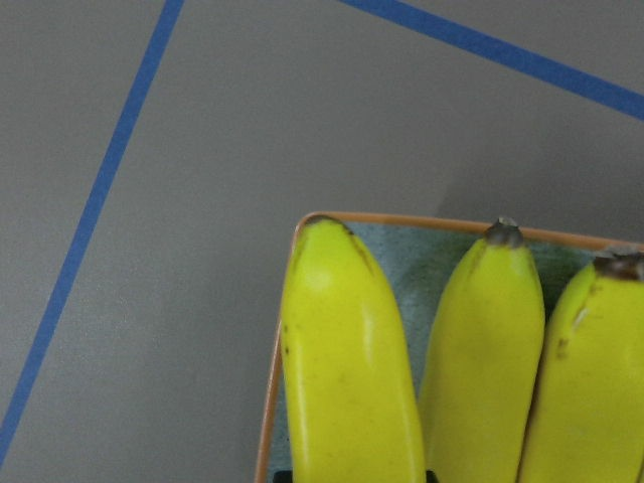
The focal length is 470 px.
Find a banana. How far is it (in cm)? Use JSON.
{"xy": [352, 412], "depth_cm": 12.0}
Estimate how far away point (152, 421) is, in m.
0.265
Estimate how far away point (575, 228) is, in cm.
21.5
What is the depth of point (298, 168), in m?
0.240
